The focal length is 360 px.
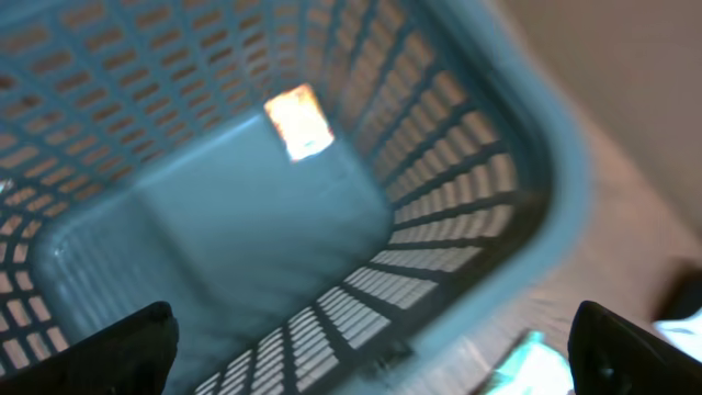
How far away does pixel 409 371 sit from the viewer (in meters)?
0.160

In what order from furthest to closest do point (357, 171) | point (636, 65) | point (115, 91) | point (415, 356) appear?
1. point (636, 65)
2. point (357, 171)
3. point (115, 91)
4. point (415, 356)

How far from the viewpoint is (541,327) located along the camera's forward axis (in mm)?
465

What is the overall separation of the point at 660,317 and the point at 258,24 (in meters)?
0.636

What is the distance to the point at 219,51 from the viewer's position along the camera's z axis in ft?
1.088

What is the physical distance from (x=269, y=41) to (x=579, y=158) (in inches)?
11.81

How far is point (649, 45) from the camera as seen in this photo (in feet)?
1.516

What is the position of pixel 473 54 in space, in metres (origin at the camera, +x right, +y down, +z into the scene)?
(0.069, -0.082, 0.202)

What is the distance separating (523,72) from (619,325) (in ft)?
0.516

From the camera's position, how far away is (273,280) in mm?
398

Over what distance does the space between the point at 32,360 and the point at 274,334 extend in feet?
0.684

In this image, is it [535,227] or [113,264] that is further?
[113,264]

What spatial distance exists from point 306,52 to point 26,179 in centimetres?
28.2

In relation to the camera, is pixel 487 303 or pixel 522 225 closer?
pixel 487 303

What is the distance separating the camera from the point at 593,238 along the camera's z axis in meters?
0.505

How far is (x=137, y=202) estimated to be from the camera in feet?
1.288

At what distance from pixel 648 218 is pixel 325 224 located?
0.485m

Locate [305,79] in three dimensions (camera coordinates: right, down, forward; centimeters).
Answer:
(-5.4, -13.7, 41.1)

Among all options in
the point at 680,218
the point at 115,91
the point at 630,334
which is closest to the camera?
the point at 630,334

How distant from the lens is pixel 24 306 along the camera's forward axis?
338mm

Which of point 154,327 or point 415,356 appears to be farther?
point 415,356

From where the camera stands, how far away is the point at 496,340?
453mm

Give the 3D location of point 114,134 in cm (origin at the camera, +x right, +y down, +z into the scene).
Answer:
(-22.5, -6.1, 33.4)
